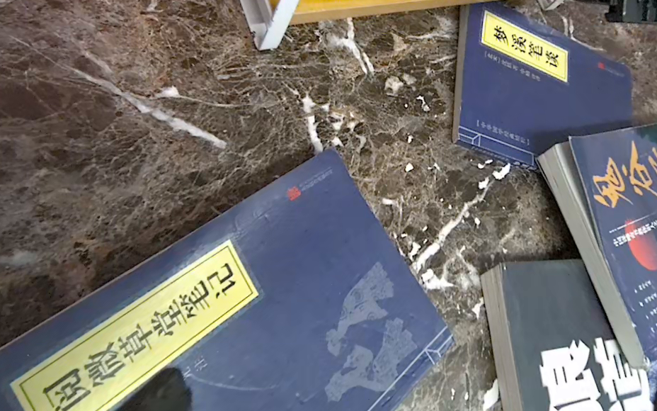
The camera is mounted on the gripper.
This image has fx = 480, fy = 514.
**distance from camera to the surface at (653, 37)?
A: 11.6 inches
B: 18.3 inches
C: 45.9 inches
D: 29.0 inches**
B: 18.3 inches

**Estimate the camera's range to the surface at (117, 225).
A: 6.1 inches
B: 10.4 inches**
B: 10.4 inches

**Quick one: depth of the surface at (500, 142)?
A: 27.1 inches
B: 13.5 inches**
B: 13.5 inches

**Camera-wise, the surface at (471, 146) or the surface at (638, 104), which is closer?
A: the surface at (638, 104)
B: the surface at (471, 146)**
B: the surface at (471, 146)

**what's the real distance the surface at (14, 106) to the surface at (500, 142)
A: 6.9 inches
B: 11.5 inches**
B: 11.5 inches

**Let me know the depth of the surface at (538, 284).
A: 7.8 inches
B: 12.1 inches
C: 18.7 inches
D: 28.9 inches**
B: 12.1 inches

